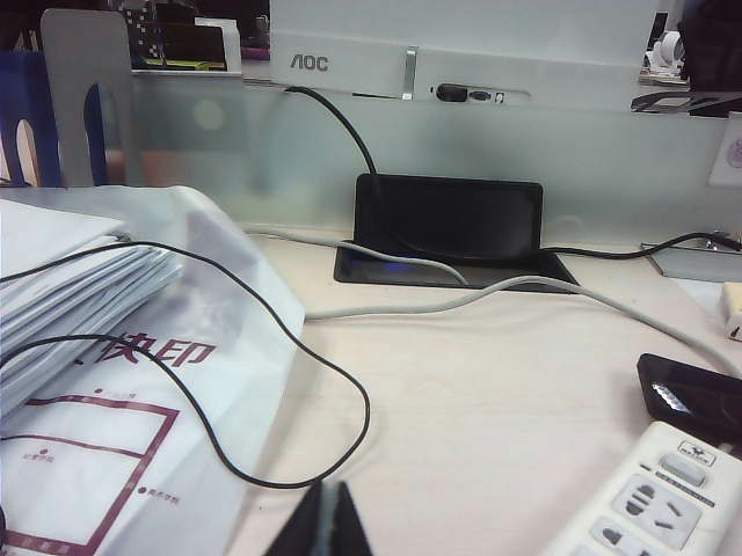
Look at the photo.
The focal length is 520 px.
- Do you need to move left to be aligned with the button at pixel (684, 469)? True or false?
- false
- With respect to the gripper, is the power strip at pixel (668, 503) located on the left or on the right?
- right
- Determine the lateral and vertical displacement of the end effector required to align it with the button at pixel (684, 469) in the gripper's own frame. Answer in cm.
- 17.4 cm right, 15.2 cm down
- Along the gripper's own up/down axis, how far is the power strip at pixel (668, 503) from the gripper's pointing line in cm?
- 15.1 cm down
